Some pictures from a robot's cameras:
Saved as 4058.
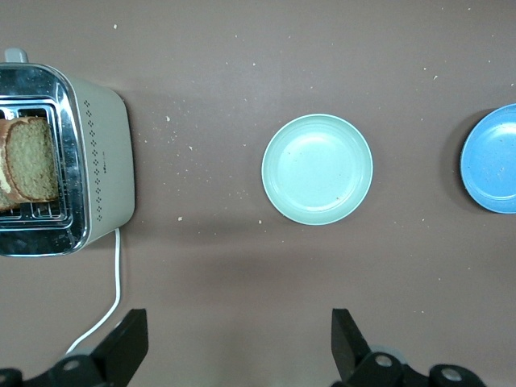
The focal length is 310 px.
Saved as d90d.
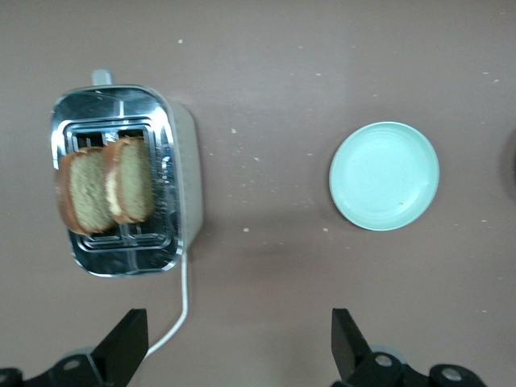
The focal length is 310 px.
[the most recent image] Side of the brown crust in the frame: left.
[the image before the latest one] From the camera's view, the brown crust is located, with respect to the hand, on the left.
